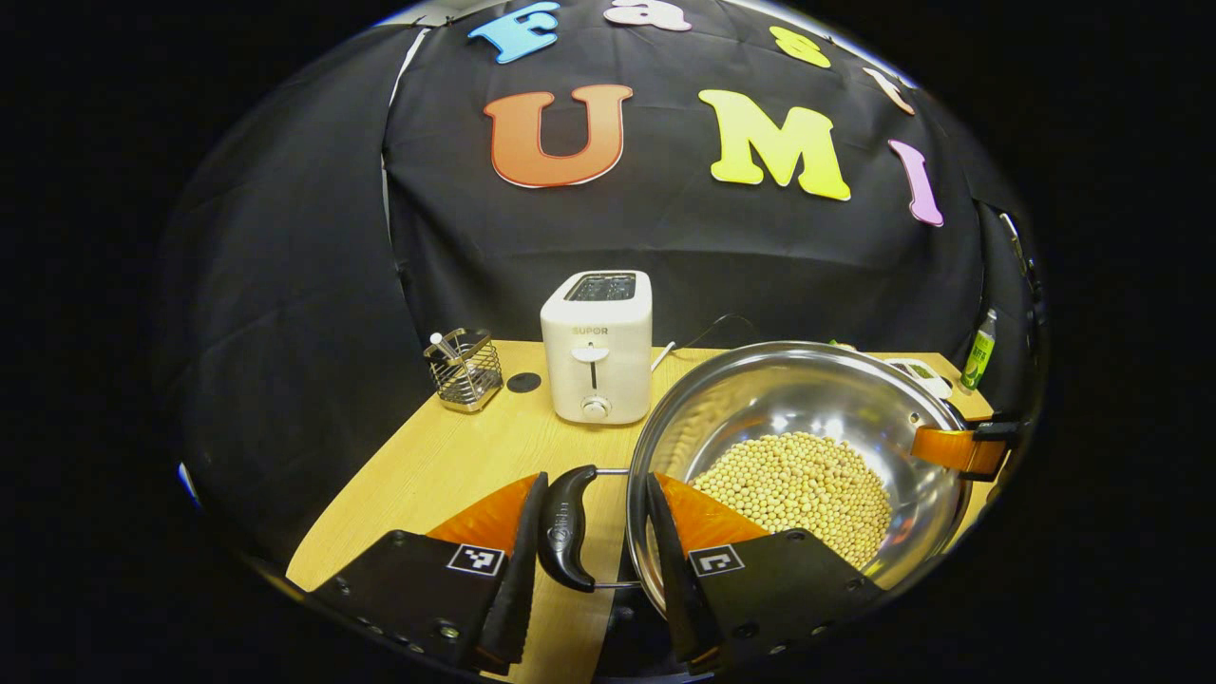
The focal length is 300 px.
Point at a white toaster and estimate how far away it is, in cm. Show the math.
Pixel: (597, 310)
Edge pixels: (544, 346), (651, 346)
Size in the image = 651 − 544 = 107 px
True size ≈ 10.9 cm
Distance = focal length × true size ÷ size in the image = 300 × 10.9 ÷ 107 = 30.6 cm
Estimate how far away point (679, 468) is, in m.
0.185
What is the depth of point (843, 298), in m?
0.521
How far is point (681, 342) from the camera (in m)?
0.638
